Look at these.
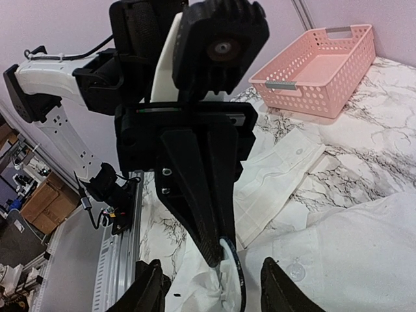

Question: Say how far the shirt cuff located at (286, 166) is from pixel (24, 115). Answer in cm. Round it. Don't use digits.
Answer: forty-nine centimetres

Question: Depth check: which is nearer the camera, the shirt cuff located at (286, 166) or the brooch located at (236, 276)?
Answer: the brooch

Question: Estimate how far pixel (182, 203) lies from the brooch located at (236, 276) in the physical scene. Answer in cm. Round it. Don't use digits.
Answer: seven centimetres

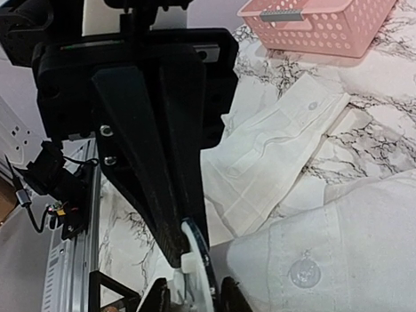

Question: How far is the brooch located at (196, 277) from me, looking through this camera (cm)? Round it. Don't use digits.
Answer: nine centimetres

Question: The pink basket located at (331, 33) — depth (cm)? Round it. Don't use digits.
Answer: thirty-four centimetres

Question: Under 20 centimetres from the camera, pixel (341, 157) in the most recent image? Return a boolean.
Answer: false

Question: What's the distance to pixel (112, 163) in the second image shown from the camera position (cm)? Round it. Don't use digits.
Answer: fourteen centimetres

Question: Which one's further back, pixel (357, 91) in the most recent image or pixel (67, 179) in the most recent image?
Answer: pixel (67, 179) in the most recent image

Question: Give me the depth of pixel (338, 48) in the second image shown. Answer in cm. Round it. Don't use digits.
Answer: thirty-six centimetres

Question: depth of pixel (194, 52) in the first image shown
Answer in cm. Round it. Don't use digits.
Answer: nine centimetres

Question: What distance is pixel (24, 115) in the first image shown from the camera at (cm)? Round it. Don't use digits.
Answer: thirty-one centimetres

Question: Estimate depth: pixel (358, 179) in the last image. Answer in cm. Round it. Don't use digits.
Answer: twenty-six centimetres

